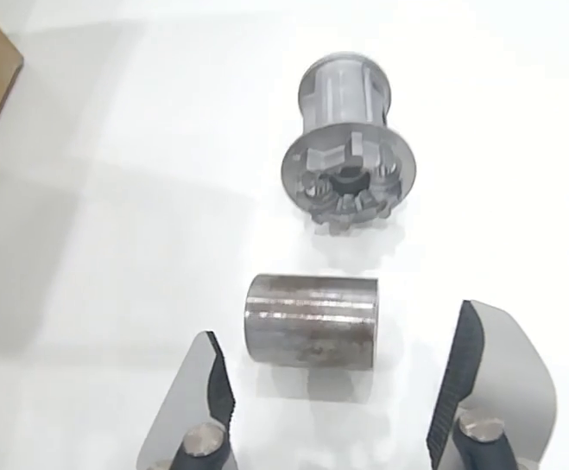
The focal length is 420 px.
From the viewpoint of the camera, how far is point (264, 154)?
246mm

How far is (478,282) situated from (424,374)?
0.051 metres

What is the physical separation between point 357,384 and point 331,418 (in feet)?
0.061

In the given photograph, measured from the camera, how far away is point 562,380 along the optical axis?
0.154 metres

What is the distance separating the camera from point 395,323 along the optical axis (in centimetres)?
18.4

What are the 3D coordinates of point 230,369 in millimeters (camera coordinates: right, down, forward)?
(-27, 65, 193)

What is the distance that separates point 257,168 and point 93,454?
16.2cm

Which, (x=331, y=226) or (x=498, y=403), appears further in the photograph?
(x=331, y=226)

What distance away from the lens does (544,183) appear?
7.83 inches

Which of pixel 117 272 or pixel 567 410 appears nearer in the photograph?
pixel 567 410

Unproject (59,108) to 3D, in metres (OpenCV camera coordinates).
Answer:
(-0.142, -0.077, 0.299)

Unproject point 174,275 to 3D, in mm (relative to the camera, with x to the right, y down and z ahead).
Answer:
(-57, 23, 224)

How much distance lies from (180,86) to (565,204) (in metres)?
0.234

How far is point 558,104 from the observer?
0.717 ft

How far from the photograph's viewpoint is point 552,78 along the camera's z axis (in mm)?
227

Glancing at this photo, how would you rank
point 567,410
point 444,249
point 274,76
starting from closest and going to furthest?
1. point 567,410
2. point 444,249
3. point 274,76

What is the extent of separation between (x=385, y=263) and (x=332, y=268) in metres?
0.026

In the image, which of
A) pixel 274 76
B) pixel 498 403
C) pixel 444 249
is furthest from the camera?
pixel 274 76

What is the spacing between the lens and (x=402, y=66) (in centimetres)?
25.4

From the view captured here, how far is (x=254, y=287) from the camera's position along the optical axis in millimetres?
164

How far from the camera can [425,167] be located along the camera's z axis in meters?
0.219

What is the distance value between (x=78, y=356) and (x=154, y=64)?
0.617ft
